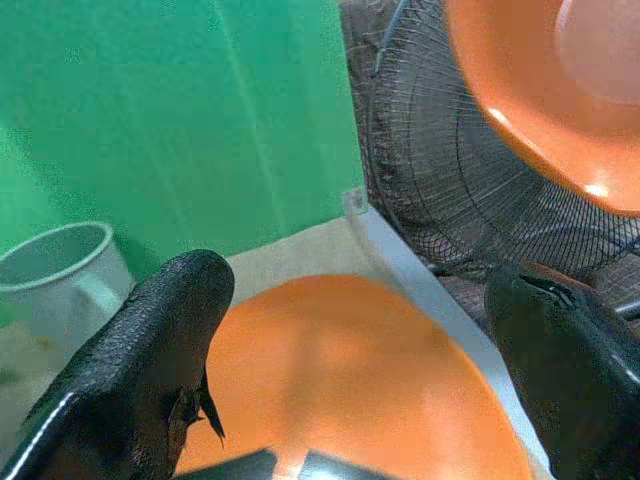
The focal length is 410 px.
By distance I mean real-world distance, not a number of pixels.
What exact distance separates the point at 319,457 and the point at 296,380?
0.143 feet

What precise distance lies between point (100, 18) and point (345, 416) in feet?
0.919

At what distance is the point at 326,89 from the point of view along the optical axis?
1.018ft

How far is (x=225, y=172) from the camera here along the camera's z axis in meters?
0.321

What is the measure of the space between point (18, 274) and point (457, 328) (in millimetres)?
300

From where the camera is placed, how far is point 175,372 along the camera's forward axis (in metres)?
0.070

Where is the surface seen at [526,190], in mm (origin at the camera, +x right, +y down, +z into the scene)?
(259, -62, 518)

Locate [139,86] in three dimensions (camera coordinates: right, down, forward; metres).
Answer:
(-0.126, -0.105, 0.278)

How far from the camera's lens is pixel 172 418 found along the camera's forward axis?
0.225ft

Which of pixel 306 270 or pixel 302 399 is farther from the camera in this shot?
pixel 306 270

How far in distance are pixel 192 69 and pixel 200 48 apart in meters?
0.015

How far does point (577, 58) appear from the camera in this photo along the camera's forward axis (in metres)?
0.235

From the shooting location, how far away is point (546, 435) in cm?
7.4

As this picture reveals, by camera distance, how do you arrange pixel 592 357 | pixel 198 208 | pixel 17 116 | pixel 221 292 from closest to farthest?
pixel 592 357
pixel 221 292
pixel 17 116
pixel 198 208

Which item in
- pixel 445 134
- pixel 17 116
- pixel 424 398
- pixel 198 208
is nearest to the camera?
pixel 424 398

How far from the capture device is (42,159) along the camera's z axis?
0.926 ft

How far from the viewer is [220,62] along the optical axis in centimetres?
28.3

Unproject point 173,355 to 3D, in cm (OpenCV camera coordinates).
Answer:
(-2.6, 2.0, 6.9)

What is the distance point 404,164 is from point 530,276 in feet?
1.594

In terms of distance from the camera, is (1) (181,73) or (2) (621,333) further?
(1) (181,73)

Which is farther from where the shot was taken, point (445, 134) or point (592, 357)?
point (445, 134)

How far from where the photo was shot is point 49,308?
237 millimetres
